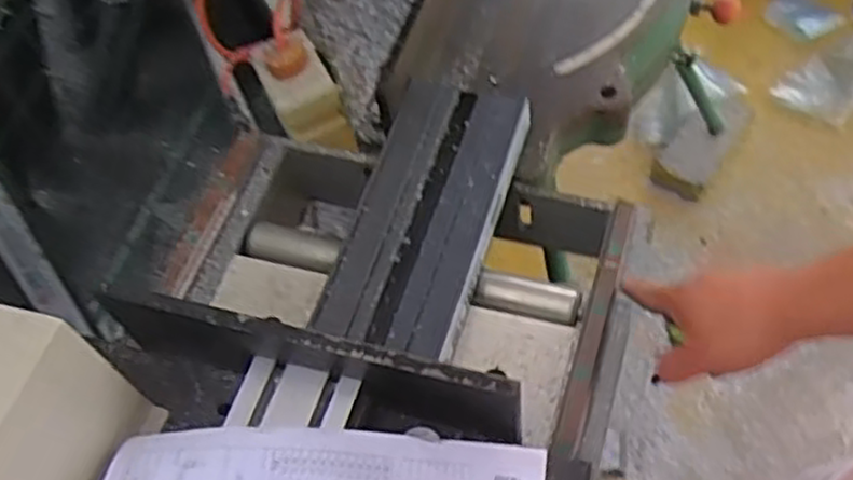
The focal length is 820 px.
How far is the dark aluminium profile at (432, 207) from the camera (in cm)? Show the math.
Edges: (484, 92), (394, 353)
True span ~ 23.4 cm
Apparent span = sqrt((484 - 394)**2 + (353 - 92)**2) = 276 px
Depth = focal length * true span / apparent span = 820 * 23.4 / 276 = 69.5 cm
